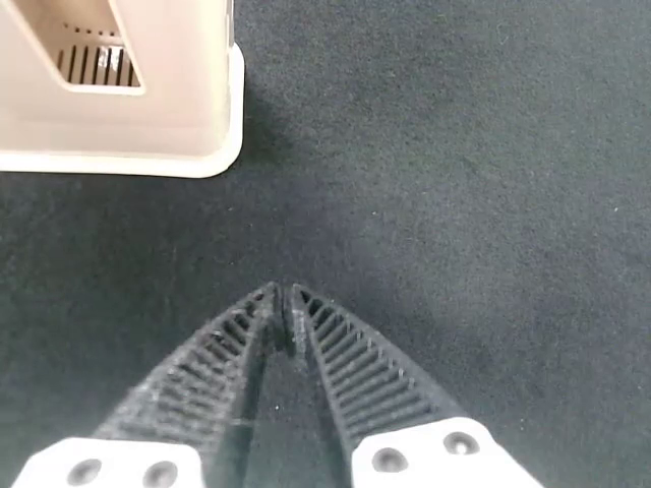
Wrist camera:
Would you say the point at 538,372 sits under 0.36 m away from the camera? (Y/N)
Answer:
Y.
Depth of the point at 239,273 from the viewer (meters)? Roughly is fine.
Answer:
Roughly 0.17 m.
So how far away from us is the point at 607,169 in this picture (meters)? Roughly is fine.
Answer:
Roughly 0.21 m.
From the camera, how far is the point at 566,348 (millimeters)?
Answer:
Roughly 183 mm.
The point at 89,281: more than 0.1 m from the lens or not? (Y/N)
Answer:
Y.
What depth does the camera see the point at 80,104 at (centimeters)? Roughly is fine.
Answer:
Roughly 14 cm.
